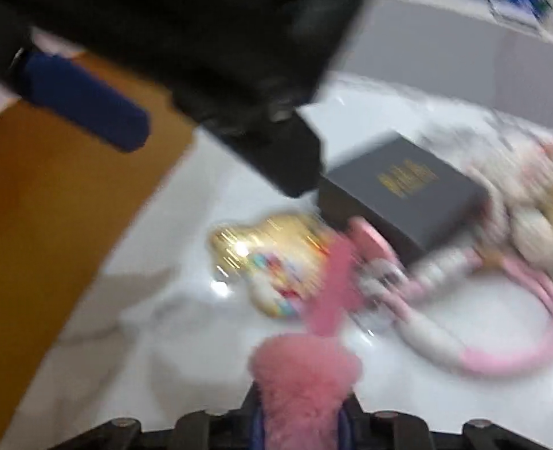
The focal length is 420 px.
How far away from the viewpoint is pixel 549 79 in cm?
101.0

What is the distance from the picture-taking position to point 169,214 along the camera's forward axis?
0.917 feet

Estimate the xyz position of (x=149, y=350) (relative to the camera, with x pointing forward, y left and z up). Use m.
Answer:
(0.208, 0.066, -0.063)

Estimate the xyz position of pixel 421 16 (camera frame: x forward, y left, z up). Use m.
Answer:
(1.070, -0.395, 0.608)

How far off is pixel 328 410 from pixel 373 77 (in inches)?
51.10

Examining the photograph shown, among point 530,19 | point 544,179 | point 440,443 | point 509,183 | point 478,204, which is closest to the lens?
point 440,443

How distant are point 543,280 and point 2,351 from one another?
303mm

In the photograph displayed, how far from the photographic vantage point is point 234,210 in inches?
11.01

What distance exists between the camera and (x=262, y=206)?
0.281m

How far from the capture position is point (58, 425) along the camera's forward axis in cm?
17.8

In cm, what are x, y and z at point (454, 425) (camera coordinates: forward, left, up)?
(17.1, -8.3, -9.1)

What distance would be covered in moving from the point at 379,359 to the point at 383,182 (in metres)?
0.100

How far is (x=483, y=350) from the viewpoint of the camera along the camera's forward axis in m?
0.197

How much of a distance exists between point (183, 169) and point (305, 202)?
9.8 centimetres

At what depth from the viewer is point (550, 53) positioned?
96.0cm

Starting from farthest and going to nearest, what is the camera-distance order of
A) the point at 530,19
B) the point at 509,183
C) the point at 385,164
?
the point at 530,19 > the point at 385,164 > the point at 509,183

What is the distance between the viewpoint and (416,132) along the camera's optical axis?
0.344 m

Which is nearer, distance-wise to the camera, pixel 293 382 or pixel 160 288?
pixel 293 382

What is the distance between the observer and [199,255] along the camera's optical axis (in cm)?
25.3

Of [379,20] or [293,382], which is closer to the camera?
[293,382]

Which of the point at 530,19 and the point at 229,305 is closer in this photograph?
the point at 229,305

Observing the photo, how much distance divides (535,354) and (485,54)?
113.3 centimetres

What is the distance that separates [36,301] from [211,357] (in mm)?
102
